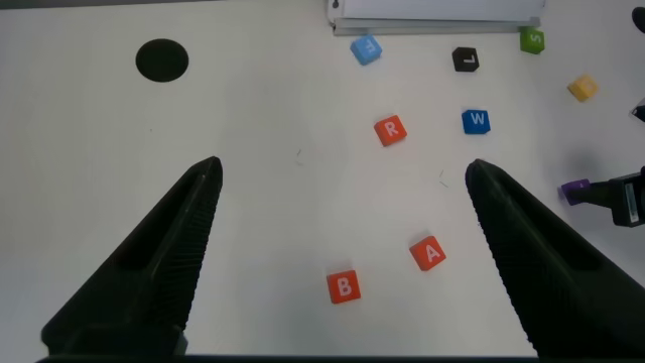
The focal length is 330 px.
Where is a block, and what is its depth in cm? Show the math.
Location: (341, 281)
Opposite edges: (340, 272), (346, 300)
Size in pixels = sqrt((346 - 340)**2 + (300 - 272)**2) = 29 px
Actual size ~ 3.0 cm
Depth = focal length * actual size / size in pixels = 330 * 3.0 / 29 = 34.1 cm
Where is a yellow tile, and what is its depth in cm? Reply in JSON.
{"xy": [583, 87], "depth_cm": 48.2}
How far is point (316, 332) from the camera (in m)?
0.340
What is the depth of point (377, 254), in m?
0.373
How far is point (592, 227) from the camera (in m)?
0.441
